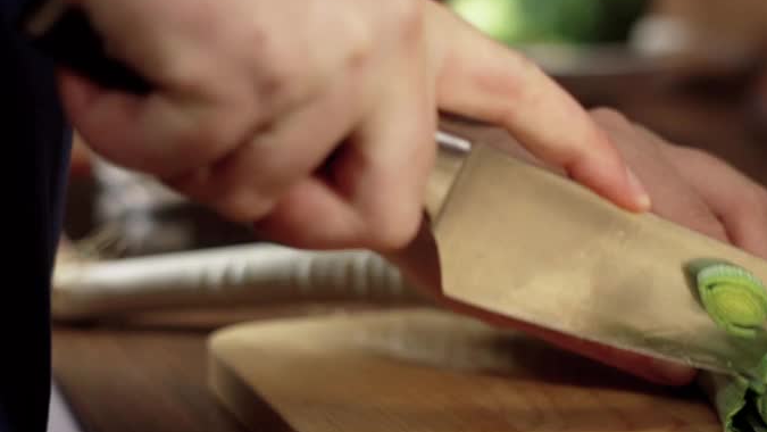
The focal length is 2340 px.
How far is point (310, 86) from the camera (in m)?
0.629
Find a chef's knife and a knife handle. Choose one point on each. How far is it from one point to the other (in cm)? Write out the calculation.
Chef's knife: at (600, 262), depth ≈ 74.6 cm
Knife handle: at (114, 74), depth ≈ 62.8 cm
Offset in the image plane ≈ 13.8 cm
Depth offset = 74.6 − 62.8 = 11.8 cm
Straight-line distance = √(offset in the image plane² + depth offset²) = √(13.8² + 11.8²) = 18.2 cm
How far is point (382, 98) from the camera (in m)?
0.644
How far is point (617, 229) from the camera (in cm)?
74.7
